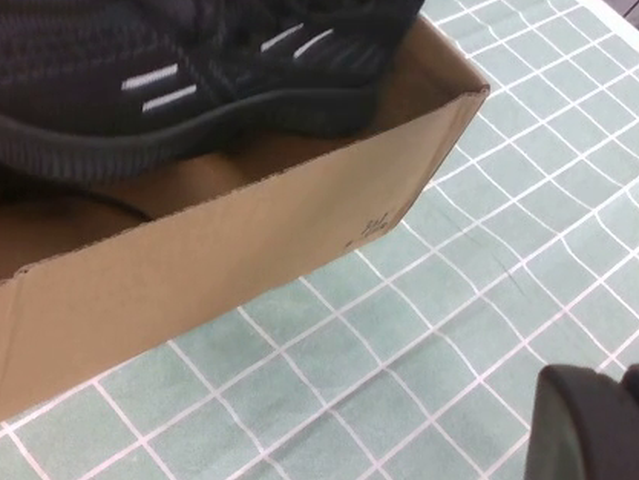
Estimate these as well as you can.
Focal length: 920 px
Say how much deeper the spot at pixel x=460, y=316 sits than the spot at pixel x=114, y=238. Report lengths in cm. 20.7
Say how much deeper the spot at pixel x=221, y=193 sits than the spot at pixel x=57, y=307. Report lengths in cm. 18.9
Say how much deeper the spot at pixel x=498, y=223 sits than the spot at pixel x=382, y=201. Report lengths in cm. 9.6
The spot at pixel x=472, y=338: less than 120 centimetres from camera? yes
